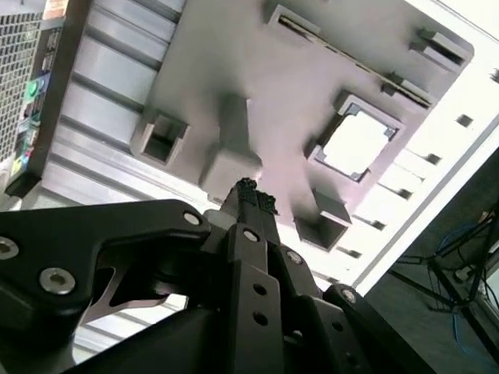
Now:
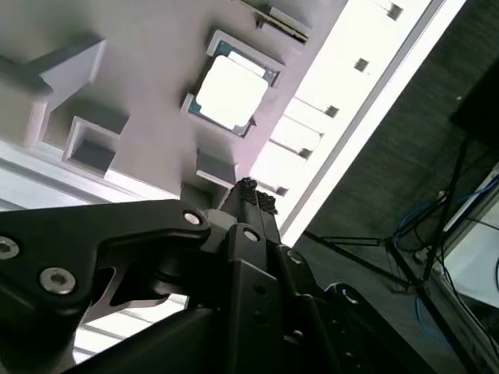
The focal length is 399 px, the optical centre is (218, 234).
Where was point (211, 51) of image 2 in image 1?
[342, 111]
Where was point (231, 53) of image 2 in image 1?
[359, 113]
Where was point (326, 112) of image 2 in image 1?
[429, 160]
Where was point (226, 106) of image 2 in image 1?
[349, 156]
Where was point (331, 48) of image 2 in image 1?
[441, 108]
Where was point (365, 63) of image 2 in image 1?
[470, 120]
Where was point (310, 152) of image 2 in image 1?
[410, 193]
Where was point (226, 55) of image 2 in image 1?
[355, 115]
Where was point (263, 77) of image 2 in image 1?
[384, 133]
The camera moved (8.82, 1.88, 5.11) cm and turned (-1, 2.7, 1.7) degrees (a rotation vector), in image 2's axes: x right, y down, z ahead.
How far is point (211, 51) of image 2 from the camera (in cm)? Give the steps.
In image 1: (342, 111)
Lens distortion: small
Without the rotation = (342, 111) rotated by (1, -2.7, -1.7) degrees = (319, 102)
Shift in x = 319 − 211 = 108 px
Pixels from centre = 319 − 218 = 101 px
Depth = (focal length × move right − pixels from centre × move ahead) / shift = (399 × 8.82 − 101 × 5.11) / 108 = (3519.18 − 516.11) / 108 = 3003.07 / 108 = 27.8 cm
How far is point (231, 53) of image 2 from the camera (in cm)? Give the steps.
In image 1: (359, 113)
Lens distortion: small
Without the rotation = (359, 113) rotated by (1, -2.7, -1.7) degrees = (335, 103)
Shift in x = 335 − 231 = 104 px
Pixels from centre = 335 − 218 = 117 px
Depth = (focal length × move right − pixels from centre × move ahead) / shift = (399 × 8.82 − 117 × 5.11) / 104 = (3519.18 − 597.87) / 104 = 2921.31 / 104 = 28.1 cm
